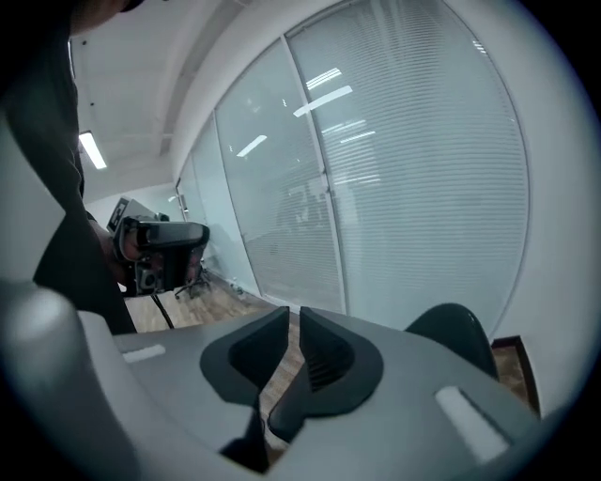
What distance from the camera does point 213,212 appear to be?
1863 millimetres

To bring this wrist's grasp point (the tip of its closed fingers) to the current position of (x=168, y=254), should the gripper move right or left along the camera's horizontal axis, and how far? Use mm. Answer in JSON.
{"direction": "left", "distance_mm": 172}

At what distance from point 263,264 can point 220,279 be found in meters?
1.73

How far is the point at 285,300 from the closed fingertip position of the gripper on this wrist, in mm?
1476

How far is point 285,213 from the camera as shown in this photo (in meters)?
1.08

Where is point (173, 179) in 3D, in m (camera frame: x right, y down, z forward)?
(-3.206, -1.435, 2.718)

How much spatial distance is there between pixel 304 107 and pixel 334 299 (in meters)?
1.38

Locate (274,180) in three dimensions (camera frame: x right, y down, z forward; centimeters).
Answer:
(-19.9, -43.2, 104.3)

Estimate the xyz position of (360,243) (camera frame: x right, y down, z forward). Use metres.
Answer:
(0.360, 0.042, 0.817)

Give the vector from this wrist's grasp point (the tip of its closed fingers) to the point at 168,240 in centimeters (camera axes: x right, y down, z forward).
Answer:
(-15.8, -4.9, 3.3)

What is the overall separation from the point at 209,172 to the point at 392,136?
2040 mm

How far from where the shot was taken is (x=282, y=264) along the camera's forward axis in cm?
128.3

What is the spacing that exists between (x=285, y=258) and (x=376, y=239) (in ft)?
2.52

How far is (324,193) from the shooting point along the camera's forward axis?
0.85 metres

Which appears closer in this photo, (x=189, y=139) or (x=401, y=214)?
(x=401, y=214)

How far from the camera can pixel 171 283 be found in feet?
0.57

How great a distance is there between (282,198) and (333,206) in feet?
1.38

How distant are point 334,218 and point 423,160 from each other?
57.0 centimetres

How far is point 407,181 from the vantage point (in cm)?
57.9

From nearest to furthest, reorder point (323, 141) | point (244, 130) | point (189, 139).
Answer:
1. point (323, 141)
2. point (244, 130)
3. point (189, 139)

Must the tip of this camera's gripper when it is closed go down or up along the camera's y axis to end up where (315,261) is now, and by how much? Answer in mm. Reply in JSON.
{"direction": "down", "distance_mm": 133}

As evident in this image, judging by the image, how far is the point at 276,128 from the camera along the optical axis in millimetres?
884

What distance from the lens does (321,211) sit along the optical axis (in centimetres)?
90.0

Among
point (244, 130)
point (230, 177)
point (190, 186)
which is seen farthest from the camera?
point (190, 186)

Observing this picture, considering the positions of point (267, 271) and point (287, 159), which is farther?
point (267, 271)

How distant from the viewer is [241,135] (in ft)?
3.63

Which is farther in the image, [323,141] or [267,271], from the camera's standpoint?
[267,271]
